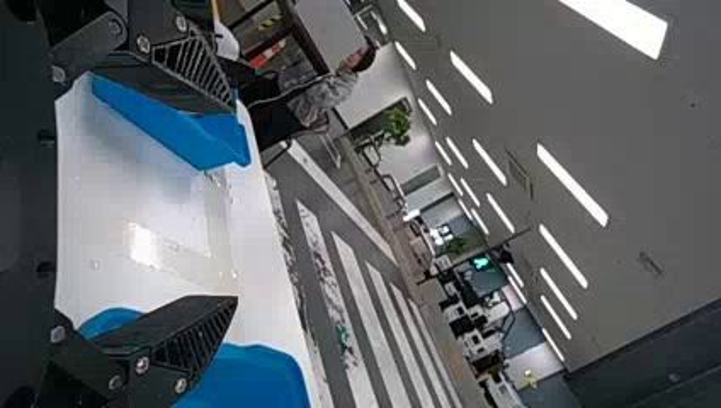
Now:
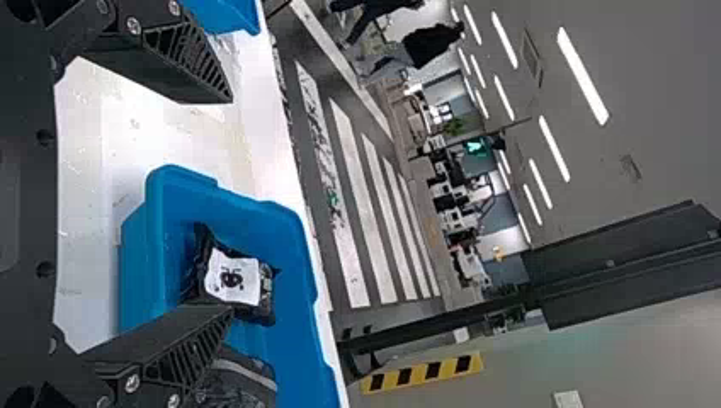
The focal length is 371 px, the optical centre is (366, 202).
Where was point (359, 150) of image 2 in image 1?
[365, 279]
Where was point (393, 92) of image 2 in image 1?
[393, 219]
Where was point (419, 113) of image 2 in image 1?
[420, 236]
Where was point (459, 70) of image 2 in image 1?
[452, 193]
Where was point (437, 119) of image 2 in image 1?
[439, 240]
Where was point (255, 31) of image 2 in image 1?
[246, 162]
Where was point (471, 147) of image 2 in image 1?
[478, 263]
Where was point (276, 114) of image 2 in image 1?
[273, 248]
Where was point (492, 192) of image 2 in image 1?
[509, 309]
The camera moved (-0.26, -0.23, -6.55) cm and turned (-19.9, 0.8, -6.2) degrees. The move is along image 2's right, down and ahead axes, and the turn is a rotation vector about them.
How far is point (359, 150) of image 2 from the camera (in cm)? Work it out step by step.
In image 1: (365, 279)
Lens distortion: small
Without the rotation = (365, 279) rotated by (19.9, -0.8, 6.2) degrees = (359, 148)
Shift in y = 148 - 150 = -2 px, too small to triangulate
Depth ≈ 448.1 cm
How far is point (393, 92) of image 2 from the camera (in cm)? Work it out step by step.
In image 1: (393, 219)
Lens distortion: small
Without the rotation = (393, 219) rotated by (19.9, -0.8, 6.2) degrees = (394, 90)
Shift in y = 90 - 92 = -2 px, too small to triangulate
Depth ≈ 809.4 cm
